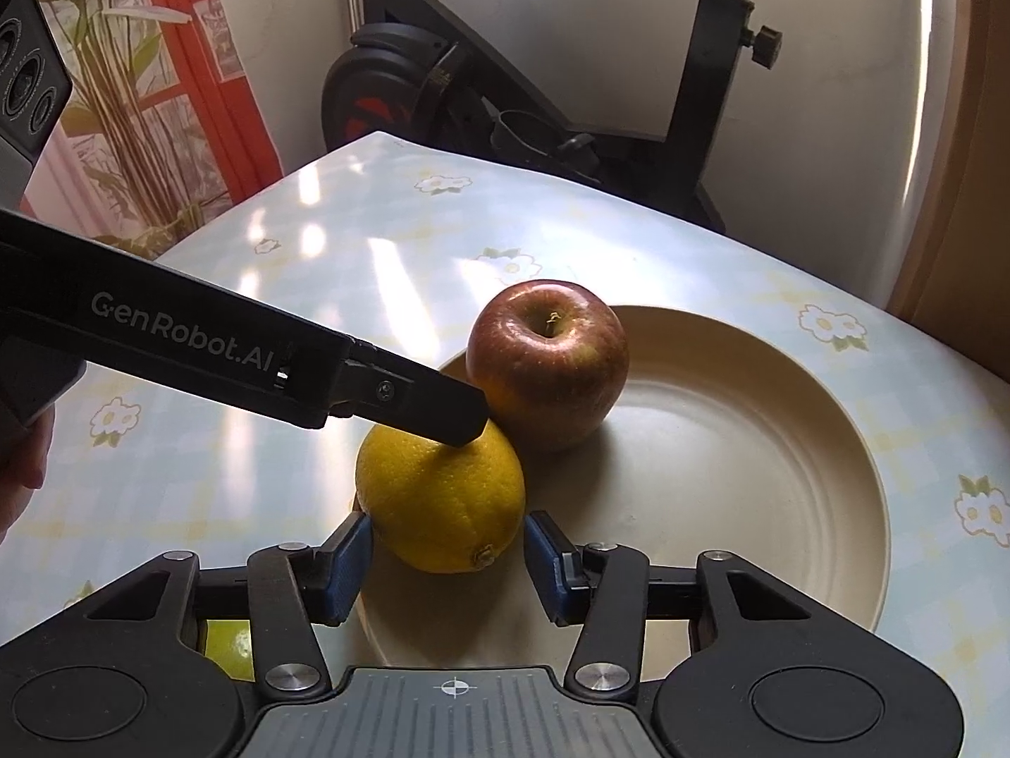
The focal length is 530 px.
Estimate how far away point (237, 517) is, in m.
0.23
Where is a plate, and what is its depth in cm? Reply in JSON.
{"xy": [721, 445], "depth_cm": 19.6}
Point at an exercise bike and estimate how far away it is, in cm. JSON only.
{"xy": [420, 76], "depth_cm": 76.9}
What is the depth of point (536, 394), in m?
0.18
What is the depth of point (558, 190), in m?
0.37
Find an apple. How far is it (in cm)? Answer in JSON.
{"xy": [549, 350], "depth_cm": 17.7}
